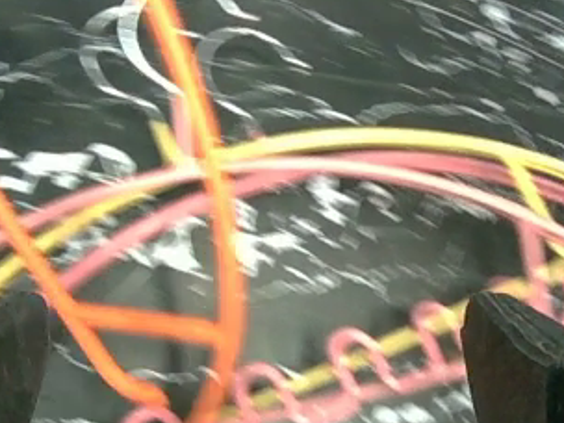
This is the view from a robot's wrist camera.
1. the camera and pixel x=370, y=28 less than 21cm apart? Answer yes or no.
No.
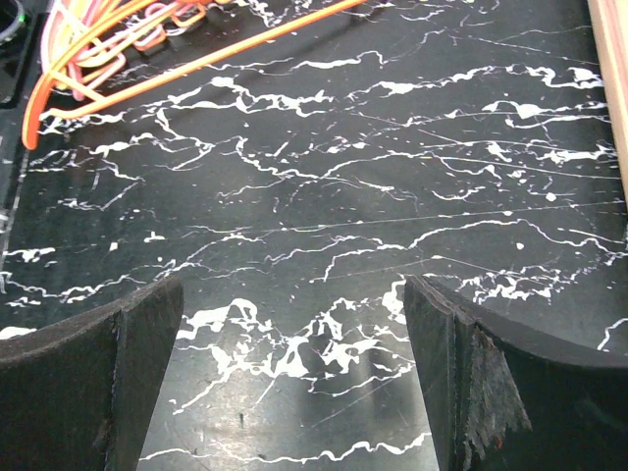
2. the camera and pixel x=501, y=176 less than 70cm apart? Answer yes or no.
Yes.
